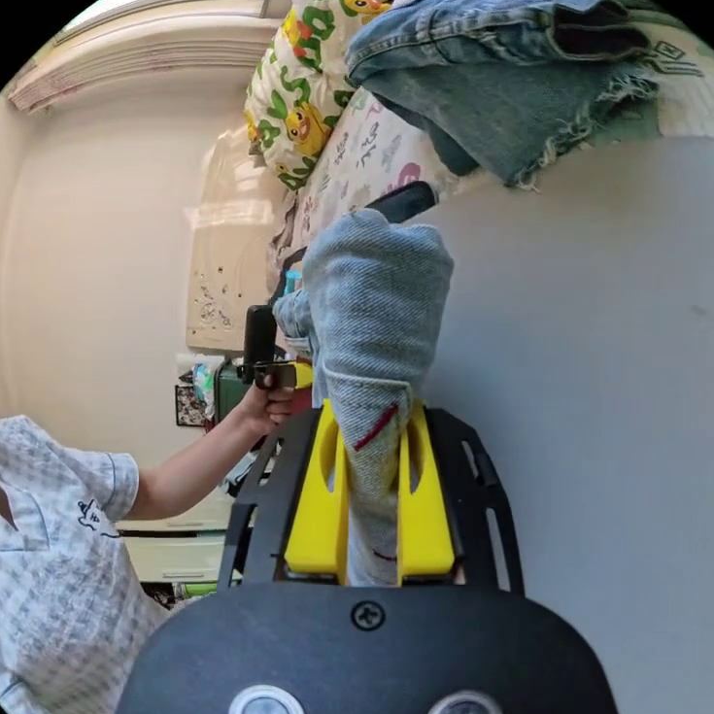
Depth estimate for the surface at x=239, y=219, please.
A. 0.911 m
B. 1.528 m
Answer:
B
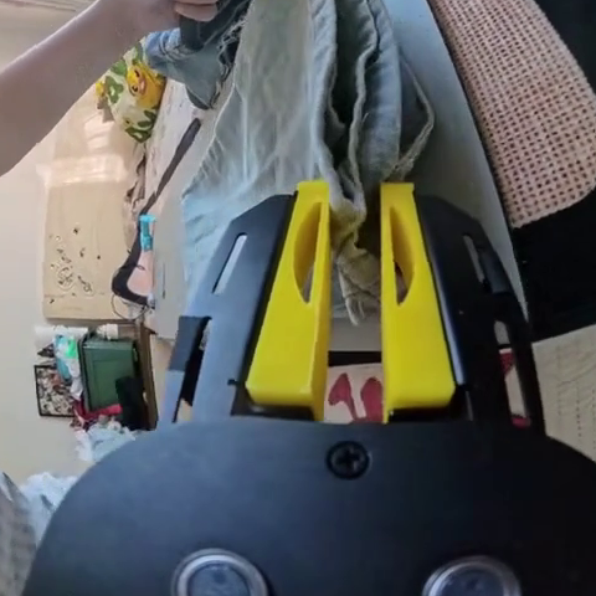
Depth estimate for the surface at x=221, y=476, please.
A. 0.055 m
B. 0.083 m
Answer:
A
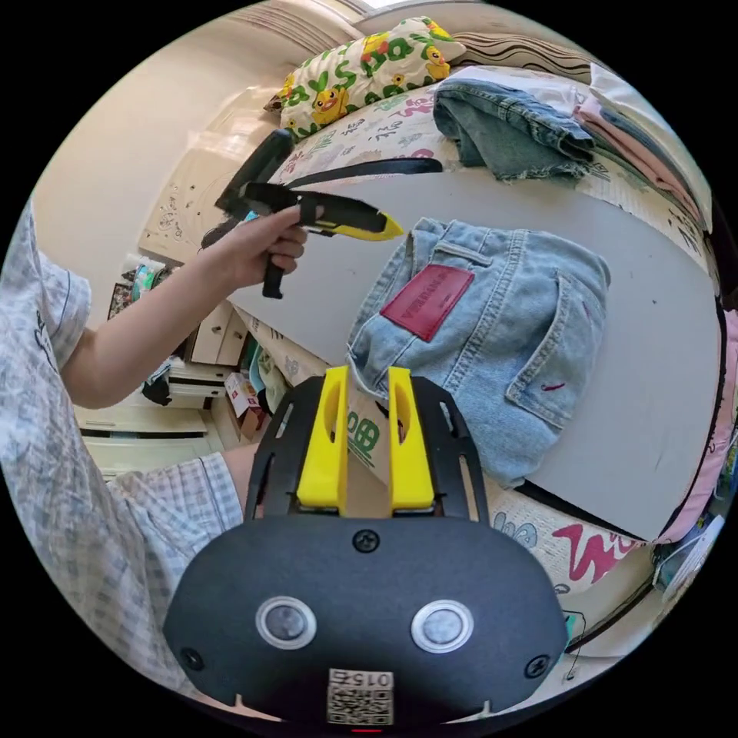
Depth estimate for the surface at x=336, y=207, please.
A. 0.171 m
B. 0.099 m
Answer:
A
